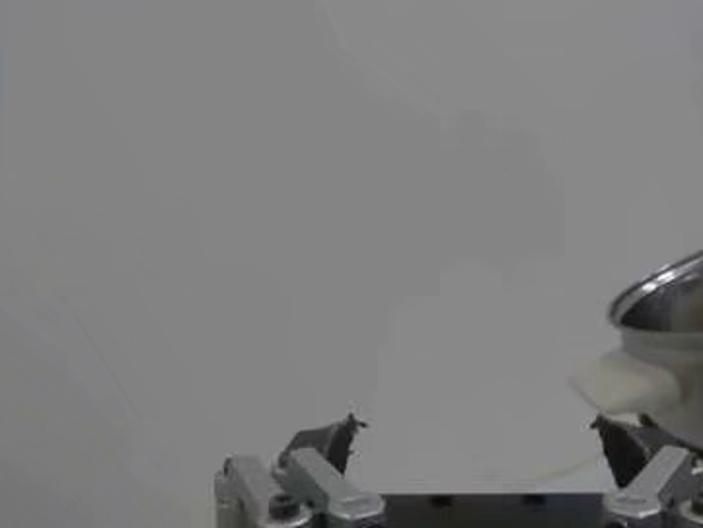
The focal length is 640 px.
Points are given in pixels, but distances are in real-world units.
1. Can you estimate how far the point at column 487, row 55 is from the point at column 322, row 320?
About 311 millimetres.
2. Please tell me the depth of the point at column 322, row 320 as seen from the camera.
648 millimetres.
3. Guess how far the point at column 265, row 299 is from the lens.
It's 646 millimetres away.
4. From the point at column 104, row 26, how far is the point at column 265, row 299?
Looks like 288 millimetres.
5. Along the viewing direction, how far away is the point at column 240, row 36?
Estimated at 628 millimetres.
